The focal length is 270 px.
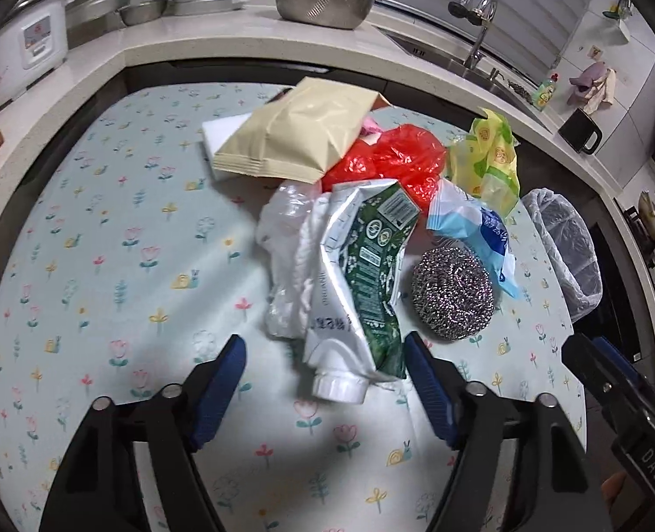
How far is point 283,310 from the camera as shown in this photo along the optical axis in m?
0.152

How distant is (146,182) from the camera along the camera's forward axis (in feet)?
0.688

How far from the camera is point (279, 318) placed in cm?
15.3

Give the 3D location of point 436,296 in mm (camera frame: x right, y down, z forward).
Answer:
(76, 21, 177)

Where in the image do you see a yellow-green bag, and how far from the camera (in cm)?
(492, 159), 22.1 cm

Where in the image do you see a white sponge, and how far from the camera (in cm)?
(221, 131), 21.8 cm

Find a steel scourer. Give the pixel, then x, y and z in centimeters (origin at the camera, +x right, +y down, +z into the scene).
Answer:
[452, 293], at (8.9, 1.9, 17.6)

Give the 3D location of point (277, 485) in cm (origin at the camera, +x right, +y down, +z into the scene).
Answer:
(-2.9, 13.3, 12.1)

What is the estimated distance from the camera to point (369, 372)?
11.7 centimetres

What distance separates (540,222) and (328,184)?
364mm

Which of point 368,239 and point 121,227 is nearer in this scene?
point 368,239

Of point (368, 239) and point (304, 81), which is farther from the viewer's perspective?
point (304, 81)

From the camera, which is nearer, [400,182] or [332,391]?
[332,391]

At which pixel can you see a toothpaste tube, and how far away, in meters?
(366,278), 0.153 meters

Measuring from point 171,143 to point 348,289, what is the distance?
0.866 ft

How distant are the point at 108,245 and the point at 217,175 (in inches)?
4.64

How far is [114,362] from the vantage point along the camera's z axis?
5.19 inches

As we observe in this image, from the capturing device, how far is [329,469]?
0.133m

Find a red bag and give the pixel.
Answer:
[392, 159]

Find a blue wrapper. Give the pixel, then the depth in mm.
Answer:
[475,226], 197 mm

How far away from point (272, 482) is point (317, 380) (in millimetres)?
80

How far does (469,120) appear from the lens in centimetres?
46.7

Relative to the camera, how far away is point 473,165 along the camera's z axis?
0.952 ft
